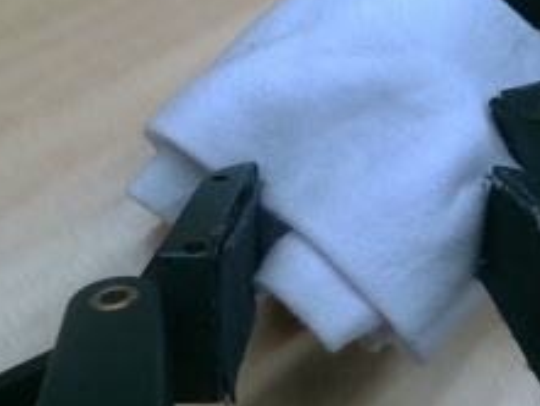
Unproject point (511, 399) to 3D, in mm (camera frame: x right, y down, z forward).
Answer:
(54, 44, 115)

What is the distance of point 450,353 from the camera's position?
119 mm

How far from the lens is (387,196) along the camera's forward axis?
8.6 centimetres

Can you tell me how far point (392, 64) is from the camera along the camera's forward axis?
0.09 metres

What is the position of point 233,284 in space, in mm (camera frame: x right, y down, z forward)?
(-5, 11, 74)

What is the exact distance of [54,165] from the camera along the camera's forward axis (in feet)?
0.43

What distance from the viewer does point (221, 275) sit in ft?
0.23

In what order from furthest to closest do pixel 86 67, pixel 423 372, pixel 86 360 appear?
pixel 86 67
pixel 423 372
pixel 86 360

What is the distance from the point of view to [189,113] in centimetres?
9.1

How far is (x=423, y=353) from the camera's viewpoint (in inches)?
3.42

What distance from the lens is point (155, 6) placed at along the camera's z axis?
15.3 centimetres

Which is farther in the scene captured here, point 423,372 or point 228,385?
point 423,372

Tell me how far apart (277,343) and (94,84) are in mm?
80

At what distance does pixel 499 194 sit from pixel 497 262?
11 mm

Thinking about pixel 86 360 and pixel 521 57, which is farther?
pixel 521 57

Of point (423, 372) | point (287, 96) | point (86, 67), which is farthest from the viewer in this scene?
point (86, 67)

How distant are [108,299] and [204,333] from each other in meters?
0.01

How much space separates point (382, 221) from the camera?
0.09 metres

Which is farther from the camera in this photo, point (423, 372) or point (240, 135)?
point (423, 372)

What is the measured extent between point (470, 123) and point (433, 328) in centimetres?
3.5

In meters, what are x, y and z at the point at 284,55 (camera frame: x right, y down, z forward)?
(0.003, -0.025, 0.090)

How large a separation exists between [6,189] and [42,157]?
1.1 centimetres
